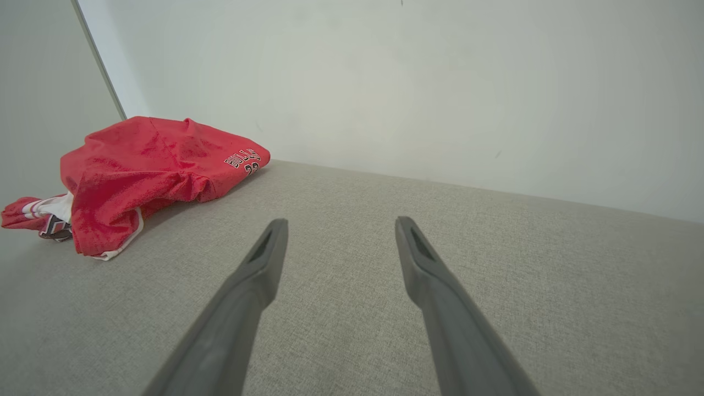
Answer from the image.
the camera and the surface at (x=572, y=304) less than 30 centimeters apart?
yes

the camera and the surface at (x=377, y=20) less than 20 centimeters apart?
no

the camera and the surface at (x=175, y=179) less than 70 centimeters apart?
yes

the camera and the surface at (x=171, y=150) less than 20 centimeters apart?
no

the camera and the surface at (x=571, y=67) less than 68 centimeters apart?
yes

